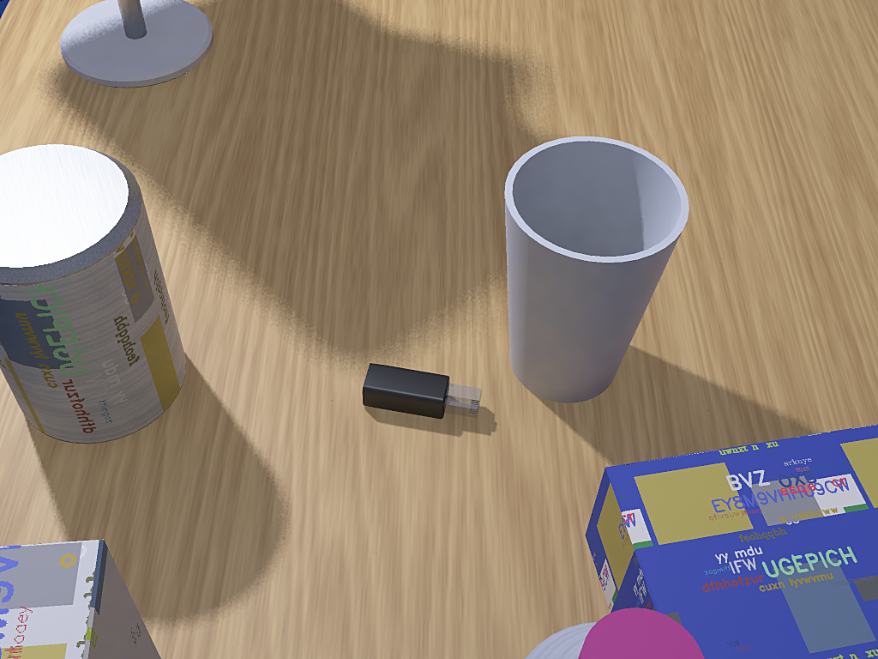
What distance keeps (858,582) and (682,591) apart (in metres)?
0.06

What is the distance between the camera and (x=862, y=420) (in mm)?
453

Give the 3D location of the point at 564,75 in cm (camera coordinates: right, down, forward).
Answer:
(7.7, -15.6, 61.2)

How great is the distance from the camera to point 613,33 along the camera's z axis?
0.64m

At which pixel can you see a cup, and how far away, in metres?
(574, 292), 0.385 metres

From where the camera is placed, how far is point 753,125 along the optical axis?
0.59 metres

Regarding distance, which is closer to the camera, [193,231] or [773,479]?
[773,479]

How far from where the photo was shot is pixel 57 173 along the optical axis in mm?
381

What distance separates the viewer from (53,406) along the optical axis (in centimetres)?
40.8

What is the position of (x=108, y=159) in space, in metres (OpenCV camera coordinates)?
(-0.128, -0.066, 0.387)

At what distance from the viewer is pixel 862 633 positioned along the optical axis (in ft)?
1.09

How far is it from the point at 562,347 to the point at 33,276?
0.21 meters

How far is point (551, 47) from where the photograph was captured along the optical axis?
2.066 ft

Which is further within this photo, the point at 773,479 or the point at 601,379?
the point at 601,379

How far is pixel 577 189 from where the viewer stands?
428 mm

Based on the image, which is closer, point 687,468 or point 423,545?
point 687,468

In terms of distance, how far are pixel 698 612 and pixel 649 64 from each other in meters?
0.39

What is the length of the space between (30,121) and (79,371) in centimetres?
24.2
